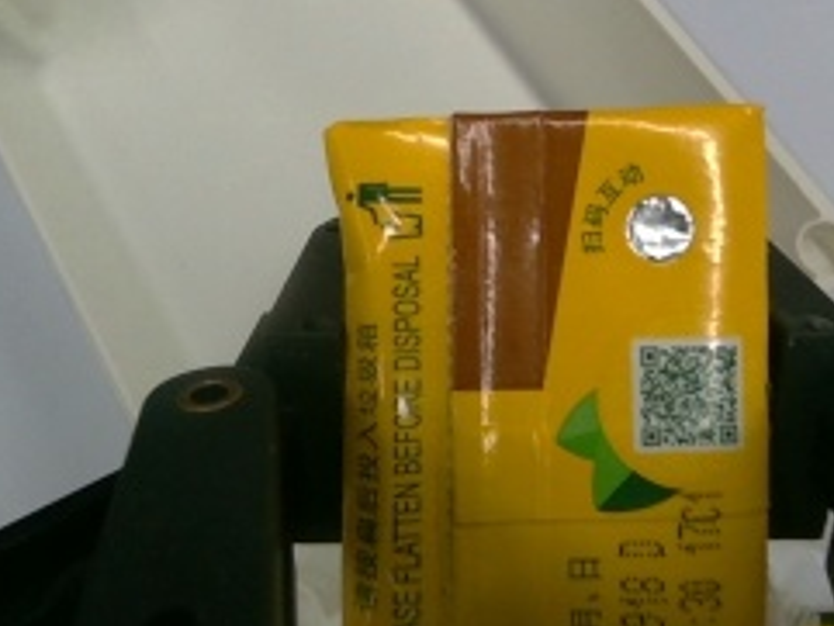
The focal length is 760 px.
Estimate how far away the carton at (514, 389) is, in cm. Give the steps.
Actual size ≈ 4.3 cm
Opposite edges: (342, 396), (771, 380)
Apparent size = sqrt((771 - 342)^2 + (396 - 380)^2) = 429 px
Distance from the camera = focal length * actual size / apparent size = 760 * 4.3 / 429 = 7.6 cm
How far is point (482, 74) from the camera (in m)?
0.314
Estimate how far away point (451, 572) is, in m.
0.075
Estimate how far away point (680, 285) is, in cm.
7.4
